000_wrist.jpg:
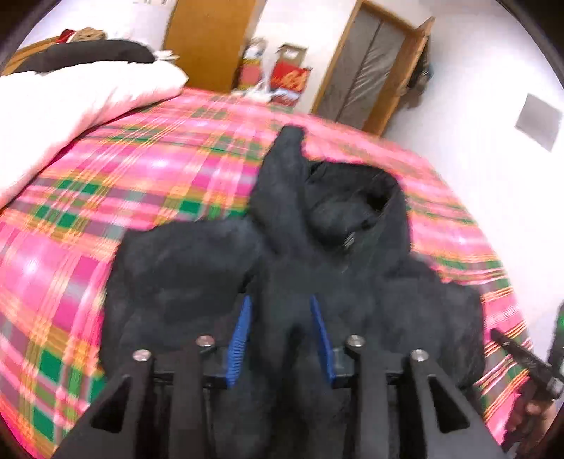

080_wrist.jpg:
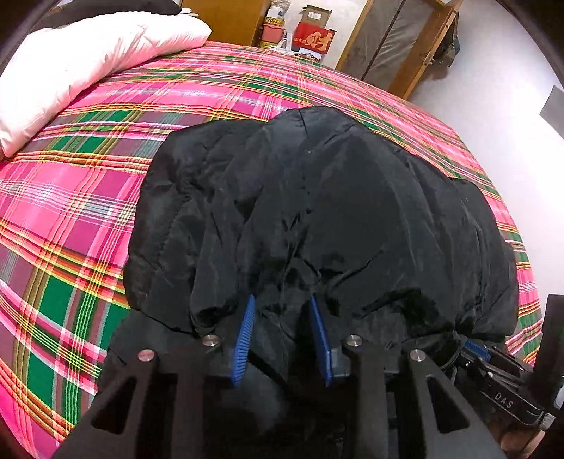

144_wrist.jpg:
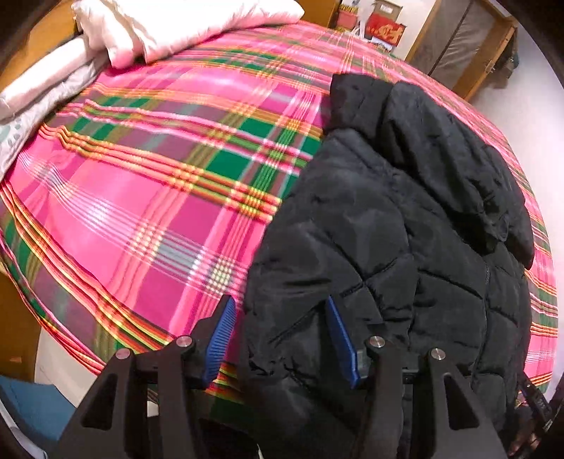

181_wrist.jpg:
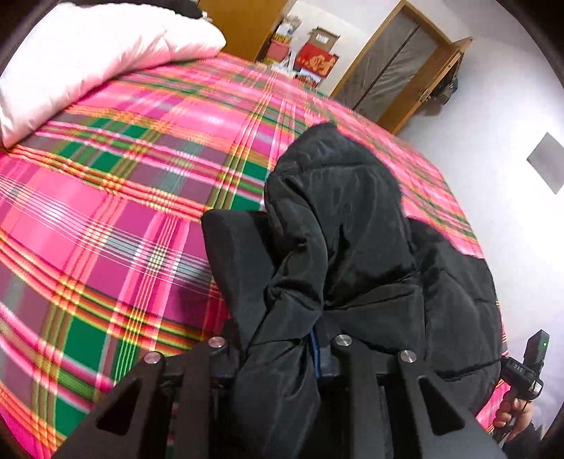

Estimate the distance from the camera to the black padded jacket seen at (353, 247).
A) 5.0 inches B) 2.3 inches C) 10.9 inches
A
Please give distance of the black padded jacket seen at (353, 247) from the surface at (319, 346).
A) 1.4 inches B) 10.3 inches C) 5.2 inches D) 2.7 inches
D
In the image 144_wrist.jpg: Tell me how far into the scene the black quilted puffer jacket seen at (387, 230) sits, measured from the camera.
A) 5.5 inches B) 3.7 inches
A
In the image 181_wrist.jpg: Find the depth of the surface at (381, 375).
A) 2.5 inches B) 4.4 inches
A
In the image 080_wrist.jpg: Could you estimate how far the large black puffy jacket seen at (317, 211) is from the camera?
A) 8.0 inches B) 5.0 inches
B
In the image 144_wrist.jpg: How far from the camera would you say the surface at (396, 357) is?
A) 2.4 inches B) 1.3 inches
A
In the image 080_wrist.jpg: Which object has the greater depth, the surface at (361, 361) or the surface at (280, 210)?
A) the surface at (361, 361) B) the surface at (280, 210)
B
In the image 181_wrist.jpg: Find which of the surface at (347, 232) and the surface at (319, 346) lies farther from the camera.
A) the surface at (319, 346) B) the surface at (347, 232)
B
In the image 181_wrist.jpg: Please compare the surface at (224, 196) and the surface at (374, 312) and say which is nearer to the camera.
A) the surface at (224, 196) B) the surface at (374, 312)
B
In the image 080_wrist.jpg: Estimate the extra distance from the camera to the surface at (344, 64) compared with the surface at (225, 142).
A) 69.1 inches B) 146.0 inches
A
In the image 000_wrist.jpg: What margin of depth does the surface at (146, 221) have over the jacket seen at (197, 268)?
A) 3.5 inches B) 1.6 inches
A
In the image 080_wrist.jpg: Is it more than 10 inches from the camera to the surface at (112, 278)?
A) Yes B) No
B
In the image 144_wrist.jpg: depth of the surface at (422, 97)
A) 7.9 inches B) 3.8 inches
A
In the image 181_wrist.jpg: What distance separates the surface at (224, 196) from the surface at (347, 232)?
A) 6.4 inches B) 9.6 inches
A
